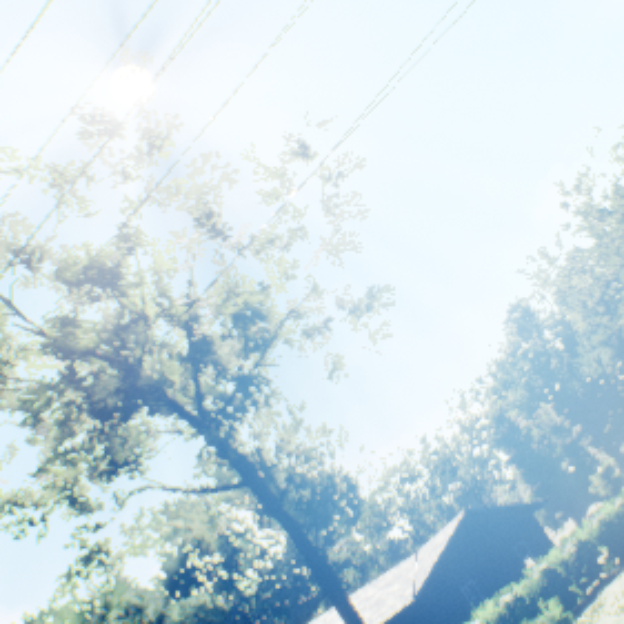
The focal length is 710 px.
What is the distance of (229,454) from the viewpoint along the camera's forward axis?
2449 cm

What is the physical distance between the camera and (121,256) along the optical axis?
24414mm

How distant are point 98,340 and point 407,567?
2558 cm

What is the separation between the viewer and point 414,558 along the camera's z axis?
43.7m

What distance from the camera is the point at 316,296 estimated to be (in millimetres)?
27512

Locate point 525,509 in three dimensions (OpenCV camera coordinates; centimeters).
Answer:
(1346, 1209, 4375)

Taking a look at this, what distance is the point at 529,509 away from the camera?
43891mm

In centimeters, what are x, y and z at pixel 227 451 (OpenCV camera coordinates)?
(-271, 479, 2678)

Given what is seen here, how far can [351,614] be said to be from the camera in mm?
25400

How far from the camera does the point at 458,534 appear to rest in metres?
40.7

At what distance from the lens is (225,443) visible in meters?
27.0

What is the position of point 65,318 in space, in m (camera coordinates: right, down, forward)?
(-7.26, 0.03, 23.60)

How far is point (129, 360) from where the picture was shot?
86.7 feet
